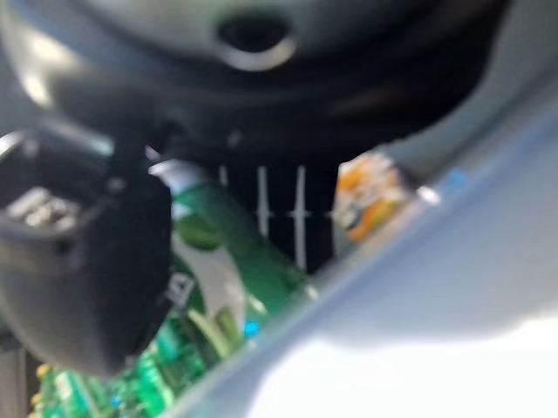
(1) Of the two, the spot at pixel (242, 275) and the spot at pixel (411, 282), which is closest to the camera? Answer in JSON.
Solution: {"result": "spot at pixel (411, 282)"}
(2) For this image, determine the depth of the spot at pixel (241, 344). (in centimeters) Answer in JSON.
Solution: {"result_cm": 7.2}
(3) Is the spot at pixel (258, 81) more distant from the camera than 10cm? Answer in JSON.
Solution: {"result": false}
